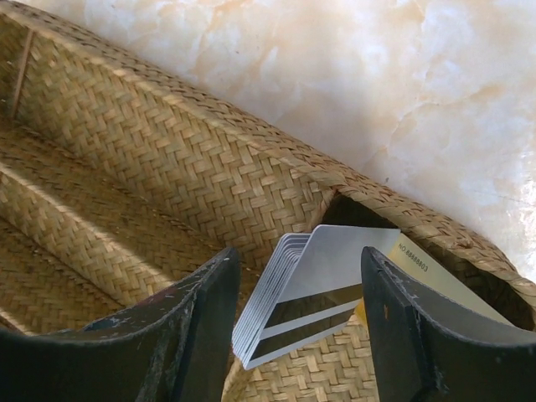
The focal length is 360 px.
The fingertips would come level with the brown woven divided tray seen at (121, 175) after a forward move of 4 in.
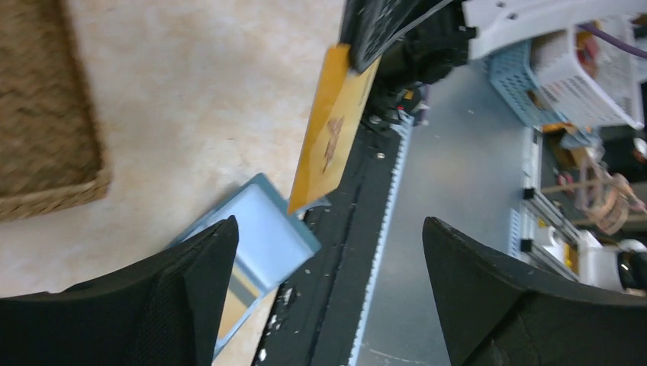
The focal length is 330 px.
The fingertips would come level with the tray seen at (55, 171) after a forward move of 3 in.
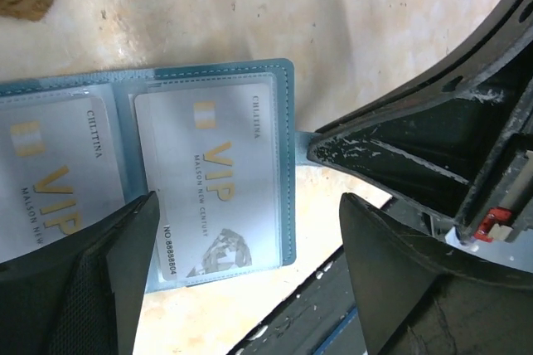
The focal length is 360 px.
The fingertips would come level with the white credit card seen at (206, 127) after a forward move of 1 in.
